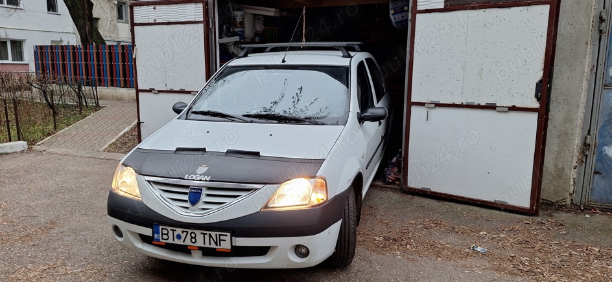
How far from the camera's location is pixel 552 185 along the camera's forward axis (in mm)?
5054

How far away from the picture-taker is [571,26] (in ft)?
15.5

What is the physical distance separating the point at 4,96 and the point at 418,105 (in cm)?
1000

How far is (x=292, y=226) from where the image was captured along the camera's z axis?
105 inches

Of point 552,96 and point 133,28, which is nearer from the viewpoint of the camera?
point 552,96

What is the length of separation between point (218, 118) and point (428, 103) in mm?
2715

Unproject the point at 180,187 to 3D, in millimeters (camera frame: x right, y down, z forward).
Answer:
(-845, 317, 2830)

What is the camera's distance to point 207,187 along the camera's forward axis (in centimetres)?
277

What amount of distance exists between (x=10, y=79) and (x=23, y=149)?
4.40 meters

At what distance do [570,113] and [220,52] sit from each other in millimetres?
4923

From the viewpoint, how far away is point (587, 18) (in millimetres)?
4637

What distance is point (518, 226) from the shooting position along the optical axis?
445cm

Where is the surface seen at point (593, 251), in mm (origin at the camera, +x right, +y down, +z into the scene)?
(2655, 1020, 3849)

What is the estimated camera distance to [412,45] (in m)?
5.21

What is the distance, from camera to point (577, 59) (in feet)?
15.5

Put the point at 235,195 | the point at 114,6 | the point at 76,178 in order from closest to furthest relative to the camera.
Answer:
the point at 235,195 < the point at 76,178 < the point at 114,6

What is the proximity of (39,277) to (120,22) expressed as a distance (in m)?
27.3

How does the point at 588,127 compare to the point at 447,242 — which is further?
the point at 588,127

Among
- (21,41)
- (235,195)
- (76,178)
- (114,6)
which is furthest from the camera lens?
(114,6)

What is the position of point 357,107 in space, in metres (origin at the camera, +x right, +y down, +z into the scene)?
(0.48, -0.32, 3.90)

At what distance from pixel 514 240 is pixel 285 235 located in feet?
8.54

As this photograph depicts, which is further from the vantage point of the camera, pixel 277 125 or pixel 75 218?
pixel 75 218

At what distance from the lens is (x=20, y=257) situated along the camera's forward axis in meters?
3.61
